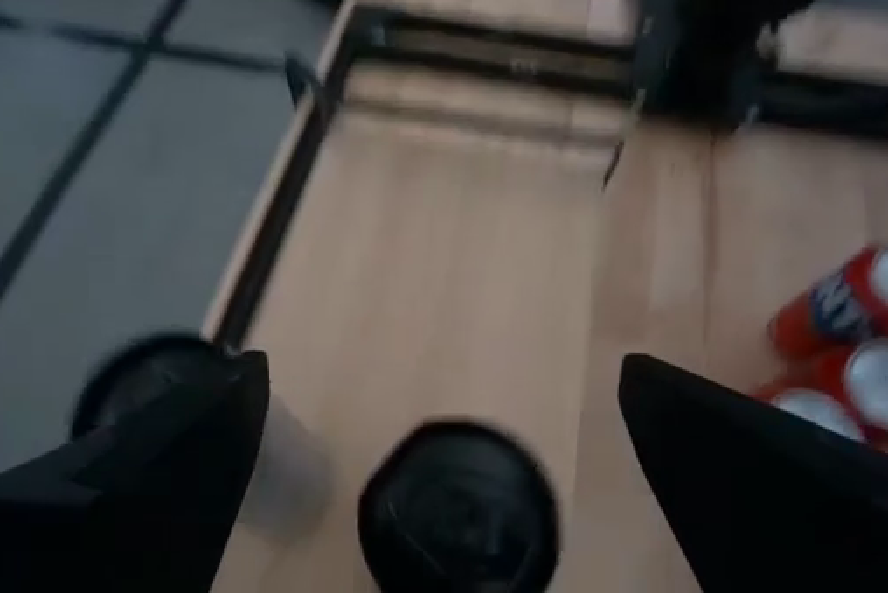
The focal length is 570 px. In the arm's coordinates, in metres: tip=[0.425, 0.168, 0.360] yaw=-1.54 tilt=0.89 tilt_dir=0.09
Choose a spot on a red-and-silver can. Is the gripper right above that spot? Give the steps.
Red-and-silver can: at (887, 296)
Where the gripper would land: (449, 453)
Offset right in the picture ≈ 0.291 m
Offset up in the picture ≈ 0.140 m
Picture right, in the arm's axes = (cos(yaw), sin(yaw)) = (cos(-1.54), sin(-1.54)) = (0.031, -1.000)
Picture up, in the arm's axes = (-sin(yaw), cos(yaw)) = (1.000, 0.031)
Move = offset right × picture right + offset up × picture up = 0.291 × (0.031, -1.000) + 0.140 × (1.000, 0.031) = (0.149, -0.287) m
Target = tip + move = (0.425, 0.168) + (0.149, -0.287) = (0.574, -0.119) m
Distance to move = √(0.149² + (-0.287)²) = 0.323 m
Lined up (within 0.02 m)? 0.323 ≥ 0.02, so no
